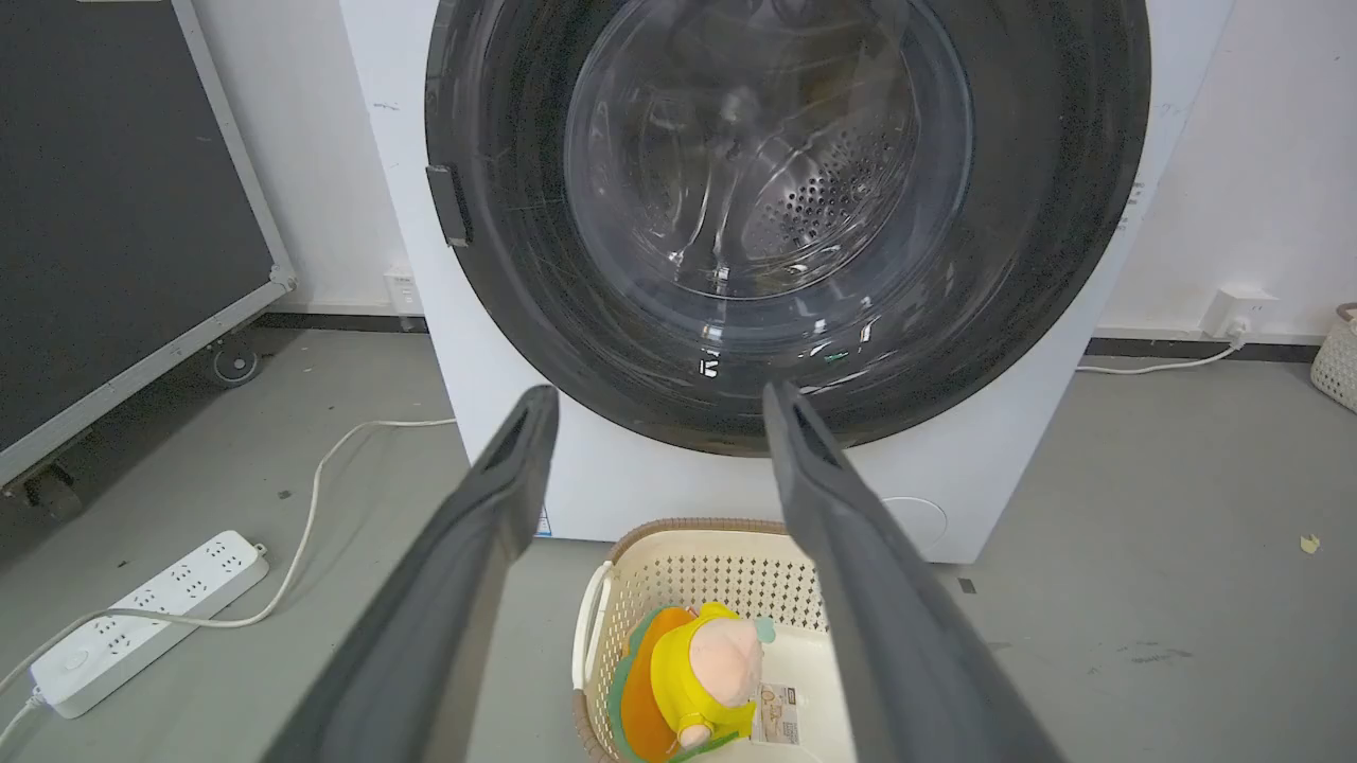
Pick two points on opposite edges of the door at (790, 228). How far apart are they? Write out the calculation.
Real size: about 46.9 cm
Opposite edges: (464, 228), (1113, 228)
Apparent size = 1113 - 464 = 649 px
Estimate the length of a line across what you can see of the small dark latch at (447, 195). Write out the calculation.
Real size: about 6.1 cm
Opposite edges: (439, 164), (460, 246)
Apparent size = sqrt((460 - 439)^2 + (246 - 164)^2) = 85 px
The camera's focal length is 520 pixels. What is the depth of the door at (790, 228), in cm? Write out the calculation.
Depth = focal length * real size / apparent size = 520 * 46.9 / 649 = 37.6 cm
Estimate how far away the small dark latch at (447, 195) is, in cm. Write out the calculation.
Depth = focal length * real size / apparent size = 520 * 6.1 / 85 = 37.3 cm
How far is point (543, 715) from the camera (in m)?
0.521
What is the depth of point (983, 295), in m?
0.382
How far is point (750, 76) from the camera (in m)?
0.383
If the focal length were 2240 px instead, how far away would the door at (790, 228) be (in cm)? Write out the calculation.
Depth = focal length * real size / apparent size = 2240 * 46.9 / 649 = 161.9 cm
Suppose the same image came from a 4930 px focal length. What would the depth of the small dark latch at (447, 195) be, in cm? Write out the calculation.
Depth = focal length * real size / apparent size = 4930 * 6.1 / 85 = 353.8 cm
